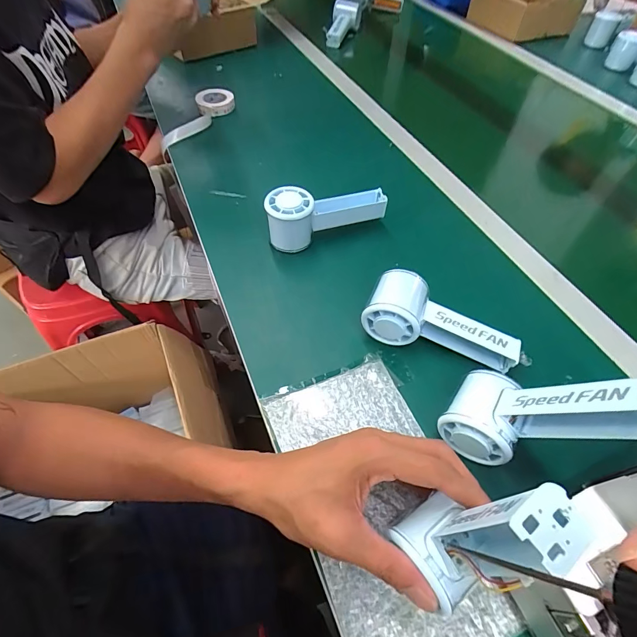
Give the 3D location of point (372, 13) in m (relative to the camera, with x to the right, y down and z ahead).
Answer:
(0.144, -0.821, 0.986)

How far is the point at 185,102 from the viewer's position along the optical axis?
67.9 cm

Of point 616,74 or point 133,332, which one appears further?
point 616,74

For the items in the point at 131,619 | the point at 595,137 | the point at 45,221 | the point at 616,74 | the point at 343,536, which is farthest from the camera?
the point at 595,137

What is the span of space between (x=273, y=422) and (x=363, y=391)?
8.9cm

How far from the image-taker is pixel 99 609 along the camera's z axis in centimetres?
32.5

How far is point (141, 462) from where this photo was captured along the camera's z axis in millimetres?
290

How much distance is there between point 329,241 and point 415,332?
0.632ft

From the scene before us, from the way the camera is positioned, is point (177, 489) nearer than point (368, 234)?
Yes

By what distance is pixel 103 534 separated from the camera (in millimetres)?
385

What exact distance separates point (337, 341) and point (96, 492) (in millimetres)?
410

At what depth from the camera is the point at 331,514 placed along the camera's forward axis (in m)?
0.233

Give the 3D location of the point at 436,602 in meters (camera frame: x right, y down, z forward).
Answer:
(0.070, 0.169, 0.218)

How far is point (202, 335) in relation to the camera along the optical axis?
122.6 cm

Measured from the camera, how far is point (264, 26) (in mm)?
844

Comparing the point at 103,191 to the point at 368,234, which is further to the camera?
the point at 103,191

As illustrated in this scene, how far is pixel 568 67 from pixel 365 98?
24.95 inches

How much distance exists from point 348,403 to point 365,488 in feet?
0.343

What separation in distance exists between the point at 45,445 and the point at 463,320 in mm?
384

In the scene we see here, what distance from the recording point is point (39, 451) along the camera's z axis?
0.963ft

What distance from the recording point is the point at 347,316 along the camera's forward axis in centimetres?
61.5

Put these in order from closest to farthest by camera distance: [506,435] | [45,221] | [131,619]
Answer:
[506,435]
[131,619]
[45,221]

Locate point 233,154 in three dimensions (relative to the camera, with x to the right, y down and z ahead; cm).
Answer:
(-14.4, -27.9, 62.4)
